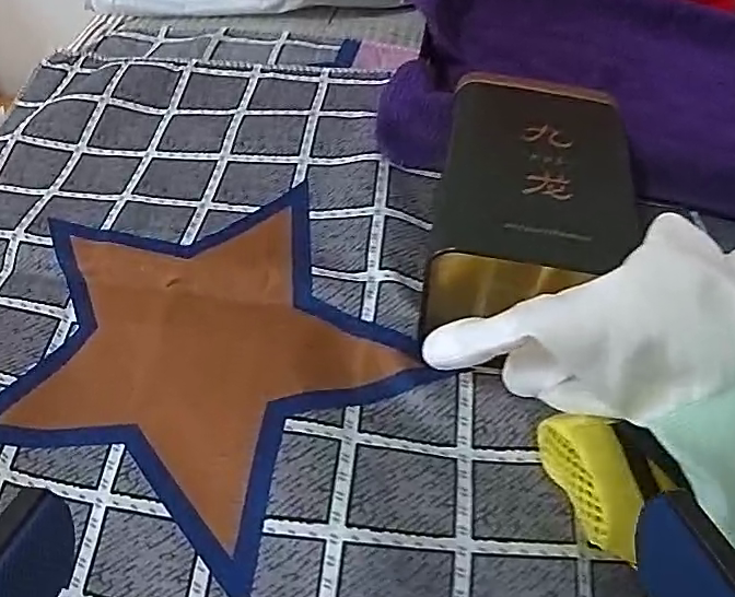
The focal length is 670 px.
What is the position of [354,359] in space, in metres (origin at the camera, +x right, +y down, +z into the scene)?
(-0.005, 0.024, 0.267)

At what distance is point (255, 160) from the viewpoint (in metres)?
0.347

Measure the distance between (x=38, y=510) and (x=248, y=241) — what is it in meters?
0.221

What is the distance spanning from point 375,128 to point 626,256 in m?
0.162

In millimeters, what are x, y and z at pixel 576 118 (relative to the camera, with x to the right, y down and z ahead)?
(91, -78, 276)

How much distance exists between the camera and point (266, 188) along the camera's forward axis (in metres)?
0.333

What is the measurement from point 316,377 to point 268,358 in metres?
0.021

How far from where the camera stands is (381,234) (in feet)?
1.006

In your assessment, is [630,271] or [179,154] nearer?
[630,271]

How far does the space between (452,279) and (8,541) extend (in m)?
0.178

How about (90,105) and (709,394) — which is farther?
(90,105)

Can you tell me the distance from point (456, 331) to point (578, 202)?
6.9 cm

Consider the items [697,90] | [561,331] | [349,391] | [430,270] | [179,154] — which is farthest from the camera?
[697,90]

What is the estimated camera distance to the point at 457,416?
254 mm

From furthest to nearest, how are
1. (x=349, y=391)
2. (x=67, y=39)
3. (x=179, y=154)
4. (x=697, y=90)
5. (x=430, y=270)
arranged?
1. (x=67, y=39)
2. (x=697, y=90)
3. (x=179, y=154)
4. (x=349, y=391)
5. (x=430, y=270)

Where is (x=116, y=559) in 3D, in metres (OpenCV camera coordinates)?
(-0.086, 0.090, 0.209)

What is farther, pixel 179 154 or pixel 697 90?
pixel 697 90

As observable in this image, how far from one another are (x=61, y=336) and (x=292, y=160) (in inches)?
5.89

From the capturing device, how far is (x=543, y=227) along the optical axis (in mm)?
231

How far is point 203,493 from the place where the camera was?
0.743ft

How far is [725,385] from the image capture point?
198mm

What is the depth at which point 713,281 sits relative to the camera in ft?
0.658

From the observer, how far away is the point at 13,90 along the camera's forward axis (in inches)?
27.74
